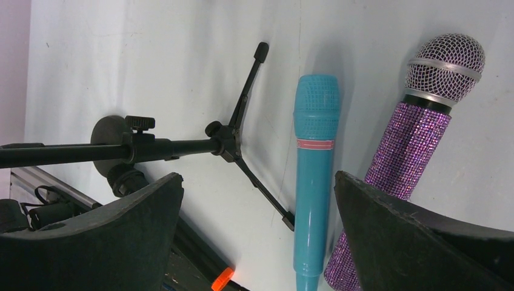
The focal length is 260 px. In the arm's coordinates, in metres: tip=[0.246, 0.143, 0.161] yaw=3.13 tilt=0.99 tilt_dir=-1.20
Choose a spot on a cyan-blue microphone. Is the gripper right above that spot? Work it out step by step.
Cyan-blue microphone: at (316, 102)
Going straight down, the gripper lands at: (318, 164)
Gap right in the picture ≈ 0.001 m
Gap up in the picture ≈ 0.057 m
Picture right, in the arm's axes = (cos(yaw), sin(yaw)) = (cos(3.13), sin(3.13)) = (-1.000, 0.012)
Picture up, in the arm's axes = (-sin(yaw), cos(yaw)) = (-0.012, -1.000)
Move = gap right * picture right + gap up * picture up = 0.001 * (-1.000, 0.012) + 0.057 * (-0.012, -1.000) = (-0.002, -0.057) m
New position = tip + move = (0.246, 0.143) + (-0.002, -0.057) = (0.244, 0.086) m
Distance to move = sqrt((-0.002)^2 + (-0.057)^2) = 0.057 m
Lined up (within 0.02 m)? 0.057 >= 0.02, so no
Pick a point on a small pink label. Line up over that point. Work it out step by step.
Small pink label: at (304, 143)
Going straight down, the gripper lands at: (318, 164)
Gap right in the picture ≈ -0.012 m
Gap up in the picture ≈ 0.020 m
Picture right, in the arm's axes = (cos(yaw), sin(yaw)) = (cos(3.13), sin(3.13)) = (-1.000, 0.012)
Picture up, in the arm's axes = (-sin(yaw), cos(yaw)) = (-0.012, -1.000)
Move = gap right * picture right + gap up * picture up = -0.012 * (-1.000, 0.012) + 0.020 * (-0.012, -1.000) = (0.012, -0.020) m
New position = tip + move = (0.246, 0.143) + (0.012, -0.020) = (0.258, 0.123) m
Distance to move = sqrt(0.012^2 + (-0.020)^2) = 0.023 m
Lined up before moving (within 0.02 m)? 0.023 >= 0.02, so no
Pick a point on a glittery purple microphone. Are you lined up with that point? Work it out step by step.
Glittery purple microphone: at (445, 69)
Going straight down, the gripper lands at: (318, 164)
Gap right in the picture ≈ 0.098 m
Gap up in the picture ≈ 0.073 m
Picture right, in the arm's axes = (cos(yaw), sin(yaw)) = (cos(3.13), sin(3.13)) = (-1.000, 0.012)
Picture up, in the arm's axes = (-sin(yaw), cos(yaw)) = (-0.012, -1.000)
Move = gap right * picture right + gap up * picture up = 0.098 * (-1.000, 0.012) + 0.073 * (-0.012, -1.000) = (-0.099, -0.072) m
New position = tip + move = (0.246, 0.143) + (-0.099, -0.072) = (0.147, 0.071) m
Distance to move = sqrt((-0.099)^2 + (-0.072)^2) = 0.122 m
Lined up (within 0.02 m)? 0.122 >= 0.02, so no
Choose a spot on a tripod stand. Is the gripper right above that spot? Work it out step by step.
Tripod stand: at (122, 143)
Going straight down, the gripper lands at: (318, 164)
Gap right in the picture ≈ -0.112 m
Gap up in the picture ≈ 0.019 m
Picture right, in the arm's axes = (cos(yaw), sin(yaw)) = (cos(3.13), sin(3.13)) = (-1.000, 0.012)
Picture up, in the arm's axes = (-sin(yaw), cos(yaw)) = (-0.012, -1.000)
Move = gap right * picture right + gap up * picture up = -0.112 * (-1.000, 0.012) + 0.019 * (-0.012, -1.000) = (0.112, -0.020) m
New position = tip + move = (0.246, 0.143) + (0.112, -0.020) = (0.358, 0.123) m
Distance to move = sqrt(0.112^2 + (-0.020)^2) = 0.114 m
Lined up (within 0.02 m)? 0.114 >= 0.02, so no
